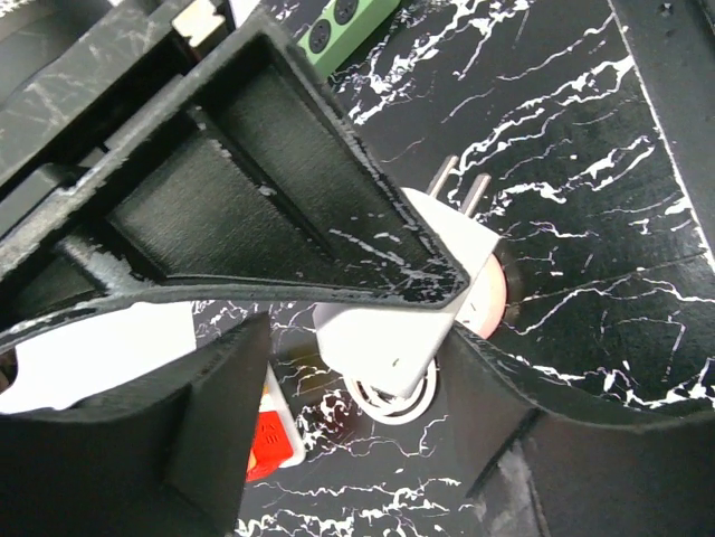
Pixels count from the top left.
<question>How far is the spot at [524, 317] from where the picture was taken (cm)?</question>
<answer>34.3 cm from the camera.</answer>
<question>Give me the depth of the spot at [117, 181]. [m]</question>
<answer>It's roughly 0.087 m from the lens.</answer>
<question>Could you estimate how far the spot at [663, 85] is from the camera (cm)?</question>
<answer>It's roughly 28.5 cm from the lens.</answer>
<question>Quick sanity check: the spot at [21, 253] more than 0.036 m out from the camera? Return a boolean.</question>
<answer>true</answer>
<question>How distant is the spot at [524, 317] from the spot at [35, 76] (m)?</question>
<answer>Roughly 0.329 m.</answer>
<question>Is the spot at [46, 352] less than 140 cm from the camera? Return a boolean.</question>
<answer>true</answer>
